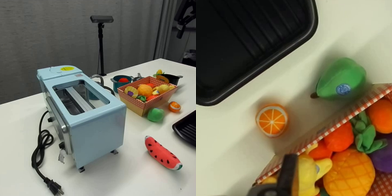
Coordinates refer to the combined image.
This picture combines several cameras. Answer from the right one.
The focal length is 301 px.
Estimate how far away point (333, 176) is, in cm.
49.9
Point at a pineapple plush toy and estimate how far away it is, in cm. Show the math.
Position in the image: (349, 176)
Opposite edges: (331, 167), (370, 187)
Size in the image = sqrt((370 - 331)^2 + (187 - 167)^2) = 44 px
Physical size: about 7.4 cm
Distance from the camera = focal length * physical size / size in the image = 301 * 7.4 / 44 = 50.6 cm
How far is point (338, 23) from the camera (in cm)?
47.0
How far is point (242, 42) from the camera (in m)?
0.46
